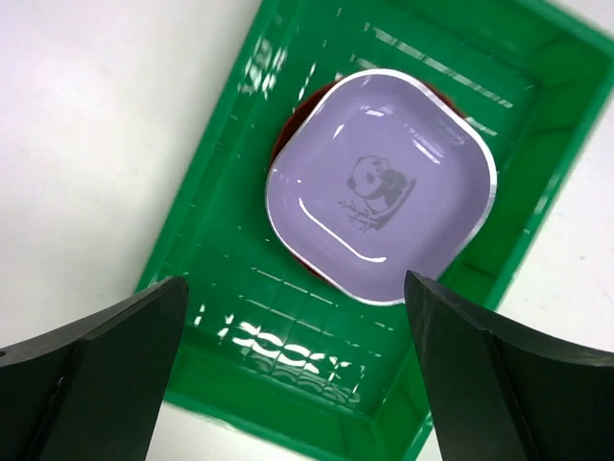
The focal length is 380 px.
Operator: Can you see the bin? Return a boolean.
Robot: True
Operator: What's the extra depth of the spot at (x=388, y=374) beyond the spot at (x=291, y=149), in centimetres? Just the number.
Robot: 8.7
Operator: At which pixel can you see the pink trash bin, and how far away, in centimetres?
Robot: Not in the image.
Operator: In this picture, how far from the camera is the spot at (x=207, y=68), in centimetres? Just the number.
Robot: 29.4
